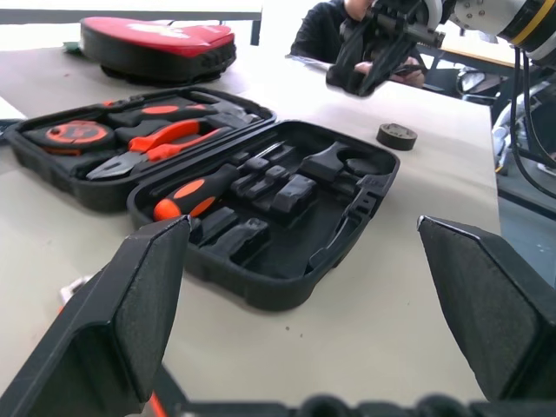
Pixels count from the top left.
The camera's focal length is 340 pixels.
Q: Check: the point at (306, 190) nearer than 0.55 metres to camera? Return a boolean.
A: true
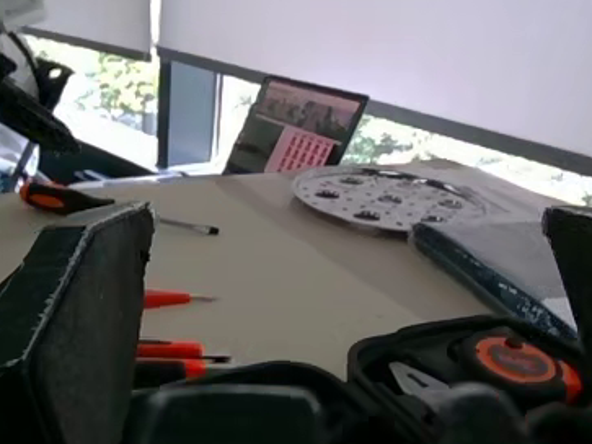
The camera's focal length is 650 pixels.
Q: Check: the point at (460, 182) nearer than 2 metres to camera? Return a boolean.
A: true
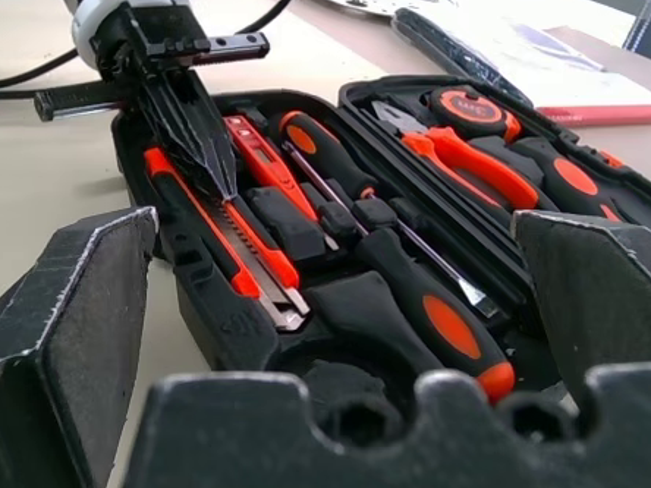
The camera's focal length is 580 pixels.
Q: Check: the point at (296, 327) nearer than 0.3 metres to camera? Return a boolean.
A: true
